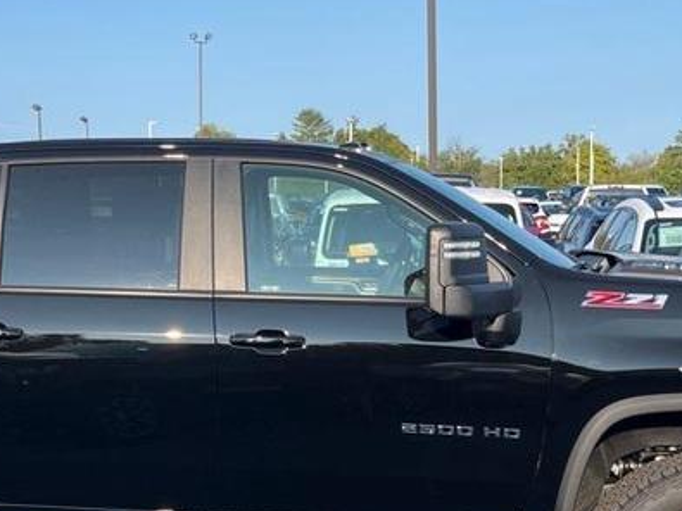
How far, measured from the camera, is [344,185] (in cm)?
481

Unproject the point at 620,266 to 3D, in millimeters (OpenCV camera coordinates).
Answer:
(1171, 55, 5262)

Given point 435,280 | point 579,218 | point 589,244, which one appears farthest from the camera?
point 579,218

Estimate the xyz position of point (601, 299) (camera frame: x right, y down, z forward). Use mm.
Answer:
(970, 172, 4659)

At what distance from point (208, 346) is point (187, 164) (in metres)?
0.76

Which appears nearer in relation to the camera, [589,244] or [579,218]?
[589,244]

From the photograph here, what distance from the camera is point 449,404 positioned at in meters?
4.57

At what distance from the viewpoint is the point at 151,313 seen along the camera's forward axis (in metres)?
4.61

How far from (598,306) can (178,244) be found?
1.63 meters

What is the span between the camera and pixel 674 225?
32.2 feet

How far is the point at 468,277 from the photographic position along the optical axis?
4.35m

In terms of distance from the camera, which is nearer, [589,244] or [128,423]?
[128,423]

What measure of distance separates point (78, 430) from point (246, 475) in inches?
27.1

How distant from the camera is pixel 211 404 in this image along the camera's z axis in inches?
180

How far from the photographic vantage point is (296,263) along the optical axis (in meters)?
4.70

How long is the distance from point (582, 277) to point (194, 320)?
150 cm

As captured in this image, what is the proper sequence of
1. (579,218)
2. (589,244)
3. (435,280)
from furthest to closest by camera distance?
(579,218) > (589,244) > (435,280)

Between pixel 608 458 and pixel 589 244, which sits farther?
pixel 589 244

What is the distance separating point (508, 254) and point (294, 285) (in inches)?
32.6

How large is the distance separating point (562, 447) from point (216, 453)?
4.30ft

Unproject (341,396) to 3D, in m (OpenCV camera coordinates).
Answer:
(0.00, 0.54, 4.56)

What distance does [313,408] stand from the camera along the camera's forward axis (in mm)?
4565

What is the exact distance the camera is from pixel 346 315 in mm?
4595
